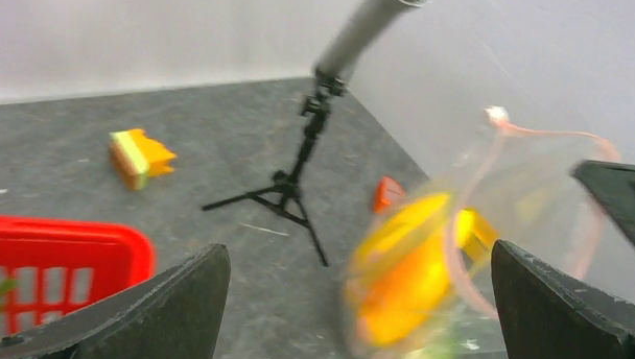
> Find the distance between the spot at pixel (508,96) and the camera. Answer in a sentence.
I'd estimate 74.0 cm.
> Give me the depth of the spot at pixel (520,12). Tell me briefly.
Somewhere near 69.7 cm.
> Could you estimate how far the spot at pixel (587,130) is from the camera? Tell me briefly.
65.0 cm, roughly.
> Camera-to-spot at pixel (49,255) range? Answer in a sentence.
Its depth is about 29.1 cm.
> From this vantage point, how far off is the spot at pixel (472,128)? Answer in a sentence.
The camera is 80.5 cm from the spot at pixel (472,128).
